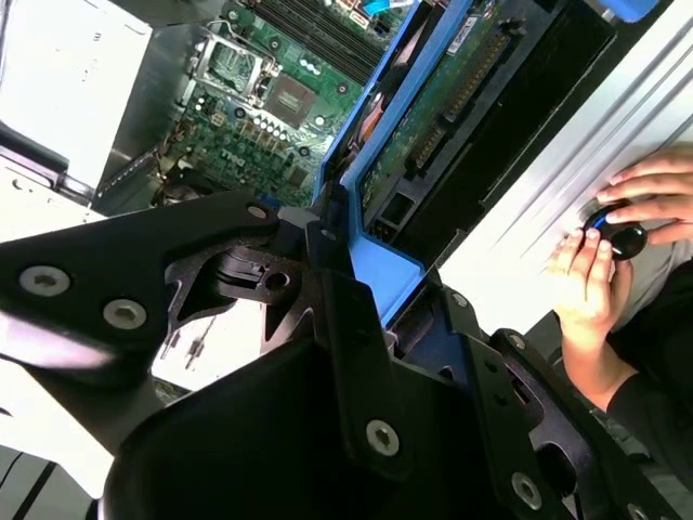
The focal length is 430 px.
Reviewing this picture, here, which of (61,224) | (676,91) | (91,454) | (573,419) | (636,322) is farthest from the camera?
(636,322)

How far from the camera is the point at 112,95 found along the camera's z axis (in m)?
0.290

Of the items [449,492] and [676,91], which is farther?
[676,91]

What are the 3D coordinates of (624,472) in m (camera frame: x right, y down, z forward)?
(0.060, 0.046, 0.090)

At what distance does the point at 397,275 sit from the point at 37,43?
0.292 m

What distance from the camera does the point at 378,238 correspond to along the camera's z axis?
0.139 meters

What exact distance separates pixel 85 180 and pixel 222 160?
6.21 inches

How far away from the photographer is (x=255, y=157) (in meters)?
0.449

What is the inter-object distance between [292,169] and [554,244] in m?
0.333

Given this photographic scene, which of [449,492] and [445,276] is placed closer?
[449,492]

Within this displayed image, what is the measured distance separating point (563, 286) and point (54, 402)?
21.63 inches

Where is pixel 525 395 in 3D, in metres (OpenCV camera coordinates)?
(0.047, 0.036, 0.111)

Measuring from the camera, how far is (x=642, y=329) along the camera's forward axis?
790 millimetres

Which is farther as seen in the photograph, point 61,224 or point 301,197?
point 301,197

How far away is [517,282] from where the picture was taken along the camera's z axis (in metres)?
0.557

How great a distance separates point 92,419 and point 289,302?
0.056m

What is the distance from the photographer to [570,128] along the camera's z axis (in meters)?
0.456

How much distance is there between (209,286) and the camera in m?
0.103

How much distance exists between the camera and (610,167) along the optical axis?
479 mm

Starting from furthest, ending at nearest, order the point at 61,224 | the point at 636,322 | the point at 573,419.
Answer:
the point at 636,322 → the point at 61,224 → the point at 573,419

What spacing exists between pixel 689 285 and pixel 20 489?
4.955 feet

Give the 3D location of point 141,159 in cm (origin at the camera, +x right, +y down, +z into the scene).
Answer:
(-19.4, -9.3, 40.5)

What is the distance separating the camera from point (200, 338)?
59.3cm
